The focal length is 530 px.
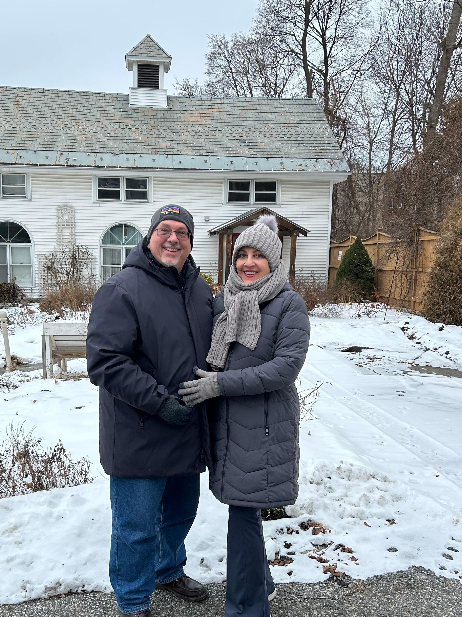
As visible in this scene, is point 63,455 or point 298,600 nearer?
point 298,600

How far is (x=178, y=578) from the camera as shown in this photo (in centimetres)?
276

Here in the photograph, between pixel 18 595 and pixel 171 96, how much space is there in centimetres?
1990

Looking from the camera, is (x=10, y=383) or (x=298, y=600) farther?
(x=10, y=383)

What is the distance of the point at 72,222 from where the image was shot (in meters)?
17.7

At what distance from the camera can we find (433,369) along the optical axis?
27.0 feet

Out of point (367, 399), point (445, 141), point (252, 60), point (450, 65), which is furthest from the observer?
point (252, 60)

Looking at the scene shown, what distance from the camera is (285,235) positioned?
1821 cm

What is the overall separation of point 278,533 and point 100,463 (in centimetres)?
149

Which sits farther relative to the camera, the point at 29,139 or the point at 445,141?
the point at 29,139

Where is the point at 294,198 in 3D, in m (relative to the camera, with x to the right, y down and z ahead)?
(2.19, -3.78, 18.69)

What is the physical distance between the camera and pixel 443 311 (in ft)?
35.5

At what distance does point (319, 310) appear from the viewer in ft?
44.1

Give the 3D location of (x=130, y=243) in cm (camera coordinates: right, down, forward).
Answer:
(-346, -221, 1810)

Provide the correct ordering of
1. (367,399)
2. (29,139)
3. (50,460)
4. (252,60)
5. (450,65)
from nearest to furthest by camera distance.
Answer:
(50,460) → (367,399) → (29,139) → (450,65) → (252,60)

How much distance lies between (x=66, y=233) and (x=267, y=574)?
16.5m

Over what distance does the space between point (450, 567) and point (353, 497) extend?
2.55 feet

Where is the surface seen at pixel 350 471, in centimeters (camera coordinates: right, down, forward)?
(89, 122, 396)

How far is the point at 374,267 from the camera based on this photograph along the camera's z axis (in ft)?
54.6

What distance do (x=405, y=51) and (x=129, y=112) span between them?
13289mm

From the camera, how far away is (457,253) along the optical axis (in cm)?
1033

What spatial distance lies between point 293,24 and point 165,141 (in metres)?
12.6

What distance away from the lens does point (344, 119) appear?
28.2 meters
